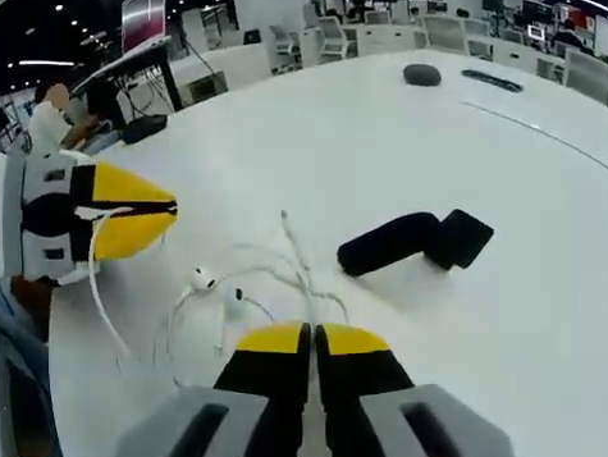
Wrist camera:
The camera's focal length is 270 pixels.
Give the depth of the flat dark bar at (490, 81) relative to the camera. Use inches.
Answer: Roughly 16.7 in.
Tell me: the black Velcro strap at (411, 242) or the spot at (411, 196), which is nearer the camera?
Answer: I'd say the black Velcro strap at (411, 242).
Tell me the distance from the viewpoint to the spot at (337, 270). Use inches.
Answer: It's about 6.2 in away.
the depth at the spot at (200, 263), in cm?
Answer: 17.7 cm from the camera.
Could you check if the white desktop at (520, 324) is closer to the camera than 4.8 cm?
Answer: No
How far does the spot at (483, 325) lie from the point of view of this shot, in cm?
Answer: I'd estimate 11.4 cm.
